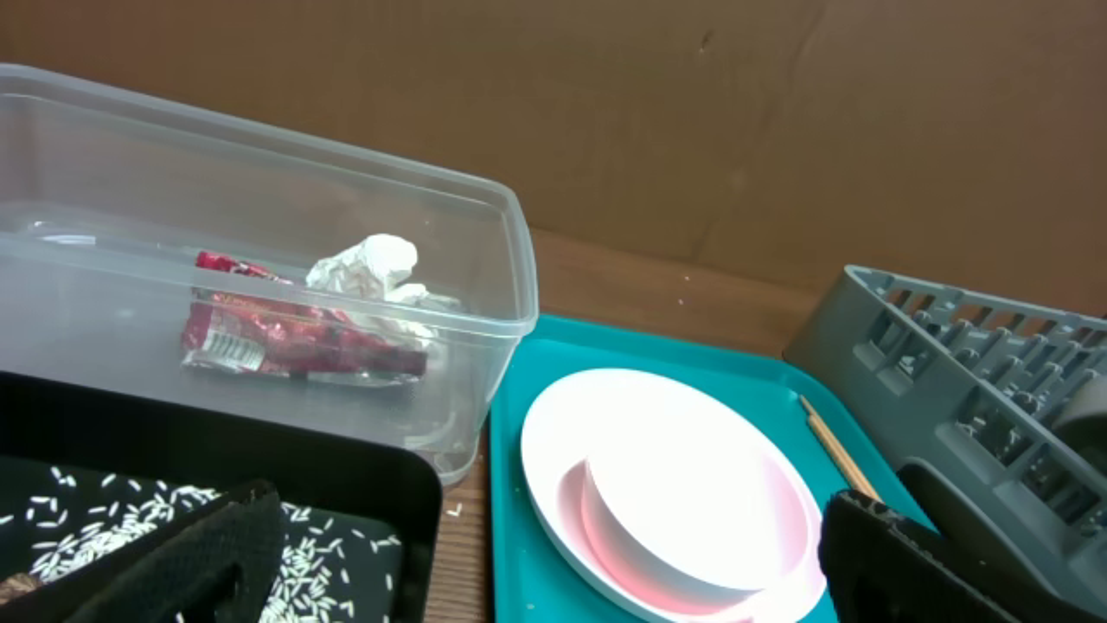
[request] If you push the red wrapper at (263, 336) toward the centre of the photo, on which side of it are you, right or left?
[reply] Left.
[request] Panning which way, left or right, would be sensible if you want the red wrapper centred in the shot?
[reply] Left.
